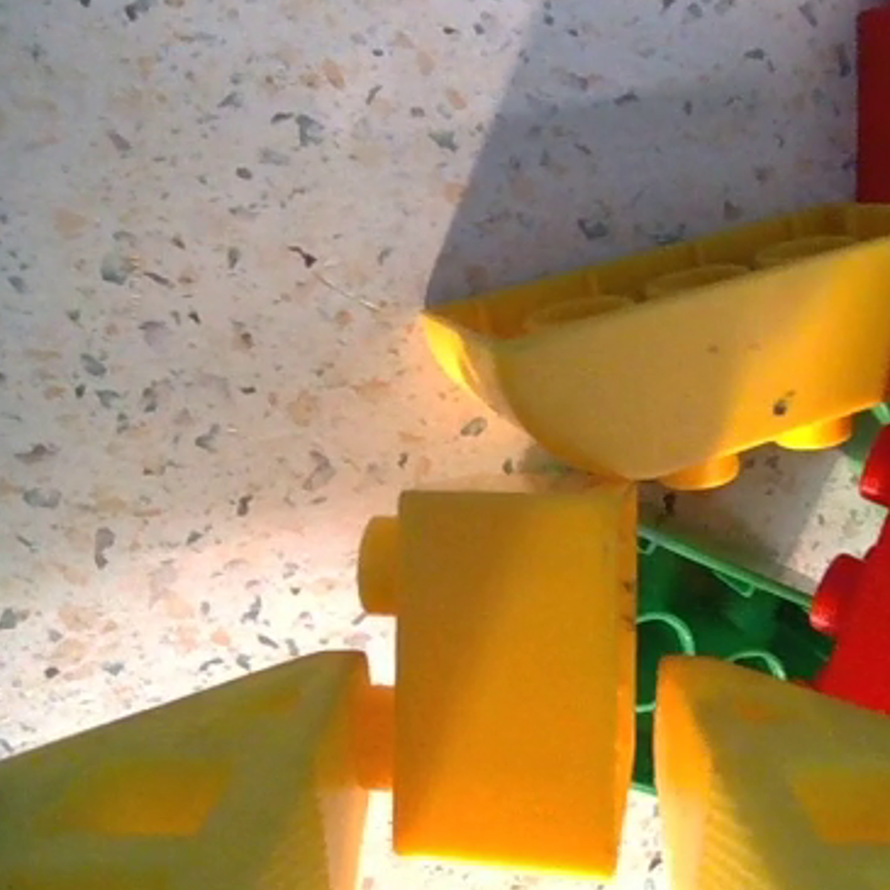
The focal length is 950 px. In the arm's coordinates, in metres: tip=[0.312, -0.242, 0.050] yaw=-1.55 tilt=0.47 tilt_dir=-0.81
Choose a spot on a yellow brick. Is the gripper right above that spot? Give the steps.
Yellow brick: pixel (501, 615)
Going straight down, the gripper lands at: (512, 705)
Gap right in the picture ~ -0.005 m
Gap up in the picture ~ 0.013 m
Picture right, in the arm's axes = (cos(yaw), sin(yaw)) = (cos(-1.55), sin(-1.55)) = (0.021, -1.000)
Picture up, in the arm's axes = (-sin(yaw), cos(yaw)) = (1.000, 0.021)
Move = gap right * picture right + gap up * picture up = -0.005 * (0.021, -1.000) + 0.013 * (1.000, 0.021) = (0.013, 0.005) m
New position = tip + move = (0.312, -0.242) + (0.013, 0.005) = (0.325, -0.237) m
Distance to move = sqrt(0.013**2 + 0.005**2) = 0.014 m
Lined up (within 0.02 m)? 0.014 < 0.02, so yes
